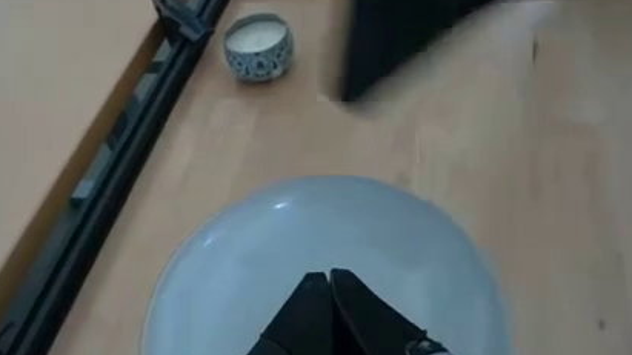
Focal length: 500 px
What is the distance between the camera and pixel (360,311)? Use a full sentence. In this image, the depth of pixel (360,311) is roughly 8.4 centimetres.
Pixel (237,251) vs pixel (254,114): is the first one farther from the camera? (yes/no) no
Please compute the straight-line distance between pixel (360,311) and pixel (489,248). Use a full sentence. A string stretched from pixel (360,311) to pixel (489,248) would measure 25.4 centimetres.
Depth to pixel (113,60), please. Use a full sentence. In this image, the depth of pixel (113,60) is roughly 43.9 centimetres.
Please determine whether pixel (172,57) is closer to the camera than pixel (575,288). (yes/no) no
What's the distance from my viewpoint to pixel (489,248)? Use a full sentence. The distance from the camera to pixel (489,248) is 31.6 centimetres.
